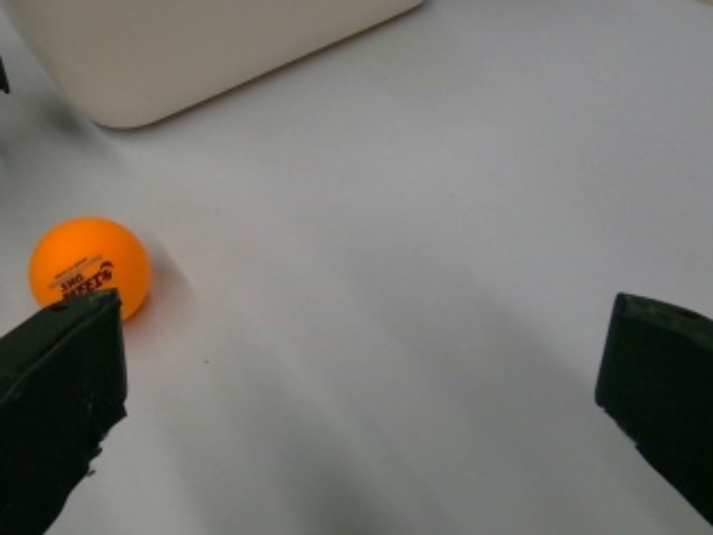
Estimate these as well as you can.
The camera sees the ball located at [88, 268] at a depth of 15 cm.
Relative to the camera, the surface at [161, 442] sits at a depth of 15 cm.
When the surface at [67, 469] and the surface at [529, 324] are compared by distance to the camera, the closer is the surface at [67, 469].
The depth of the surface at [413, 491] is 15 cm.
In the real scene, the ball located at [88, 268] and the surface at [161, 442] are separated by 6 cm, point to point.
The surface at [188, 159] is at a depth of 23 cm.
